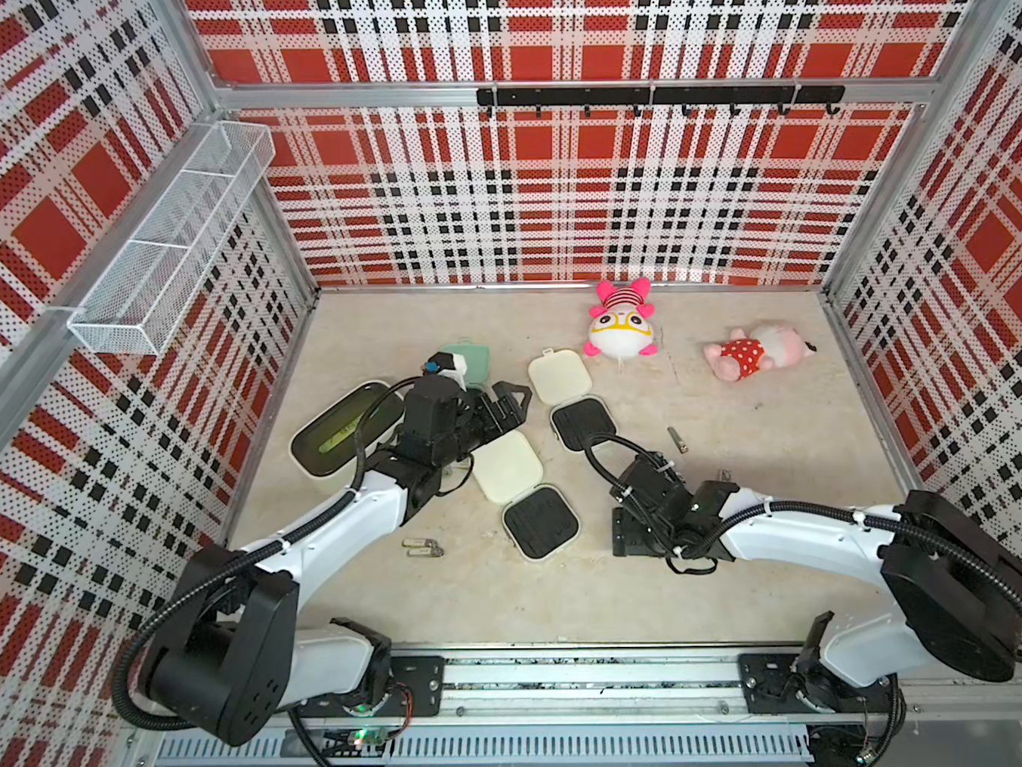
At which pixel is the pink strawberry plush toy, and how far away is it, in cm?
(741, 358), 103.1 cm
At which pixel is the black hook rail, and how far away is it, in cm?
(538, 97), 89.3 cm
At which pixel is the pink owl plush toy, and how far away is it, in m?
(621, 326), 1.068 m
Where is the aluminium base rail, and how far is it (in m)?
(456, 713), 0.732 m
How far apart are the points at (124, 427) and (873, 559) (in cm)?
88.5
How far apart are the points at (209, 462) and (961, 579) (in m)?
1.025
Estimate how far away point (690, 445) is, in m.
0.981
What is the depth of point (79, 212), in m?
0.673
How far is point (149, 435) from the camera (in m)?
0.785
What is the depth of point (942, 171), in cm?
93.8
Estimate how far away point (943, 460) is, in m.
0.940
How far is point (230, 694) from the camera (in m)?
0.415
